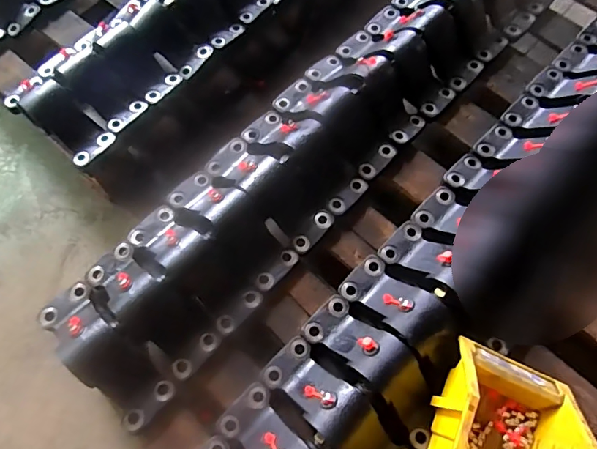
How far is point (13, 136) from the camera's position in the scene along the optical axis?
3.028ft

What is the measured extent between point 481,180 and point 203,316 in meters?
0.48

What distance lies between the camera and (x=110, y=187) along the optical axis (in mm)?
853

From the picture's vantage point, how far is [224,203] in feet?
2.14

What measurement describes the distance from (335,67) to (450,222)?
13.78 inches

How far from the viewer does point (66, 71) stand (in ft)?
2.44

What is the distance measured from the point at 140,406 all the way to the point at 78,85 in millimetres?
542

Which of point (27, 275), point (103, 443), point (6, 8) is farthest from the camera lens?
point (6, 8)

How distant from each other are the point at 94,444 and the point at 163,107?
1.950 ft

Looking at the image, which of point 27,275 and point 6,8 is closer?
point 27,275

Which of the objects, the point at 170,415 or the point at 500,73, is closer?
the point at 170,415

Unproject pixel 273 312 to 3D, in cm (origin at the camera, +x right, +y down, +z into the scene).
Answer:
(-3.9, 12.9, 67.4)

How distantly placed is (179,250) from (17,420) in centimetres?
42.1

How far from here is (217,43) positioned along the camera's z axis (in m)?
0.85

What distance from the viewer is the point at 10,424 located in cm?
71.3

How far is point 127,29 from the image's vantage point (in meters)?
0.79

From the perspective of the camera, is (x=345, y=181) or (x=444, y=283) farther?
(x=345, y=181)

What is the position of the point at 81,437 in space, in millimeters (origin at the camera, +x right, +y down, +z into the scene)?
(-353, 344, 719)

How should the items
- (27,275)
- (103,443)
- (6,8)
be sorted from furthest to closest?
(6,8) → (27,275) → (103,443)

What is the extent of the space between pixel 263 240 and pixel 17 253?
496 mm

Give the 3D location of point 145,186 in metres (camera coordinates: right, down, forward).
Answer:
(-0.326, -0.081, 0.939)

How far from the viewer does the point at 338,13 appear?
1083 mm

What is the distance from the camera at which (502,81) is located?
0.86 m
